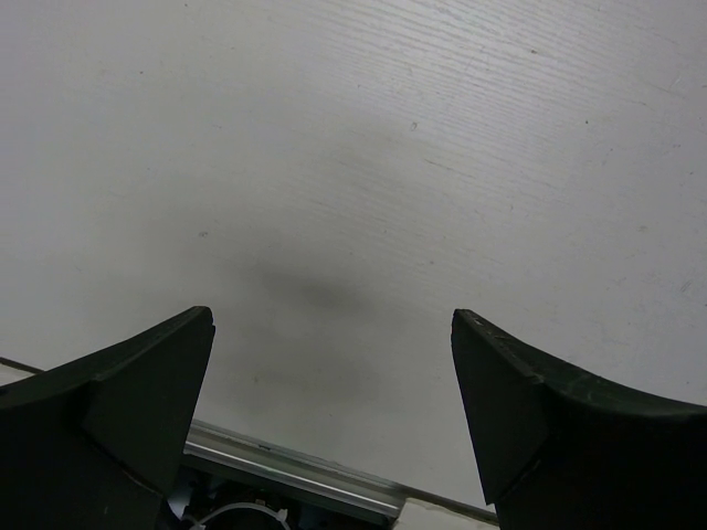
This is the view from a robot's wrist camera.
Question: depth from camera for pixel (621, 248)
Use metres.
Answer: 0.26 m.

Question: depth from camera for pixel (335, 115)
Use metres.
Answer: 0.25 m.

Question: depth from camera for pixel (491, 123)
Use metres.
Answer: 0.25 m.

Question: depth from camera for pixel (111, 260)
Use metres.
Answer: 0.28 m.

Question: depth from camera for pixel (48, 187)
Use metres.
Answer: 0.27 m.

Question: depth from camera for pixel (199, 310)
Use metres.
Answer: 0.14 m.

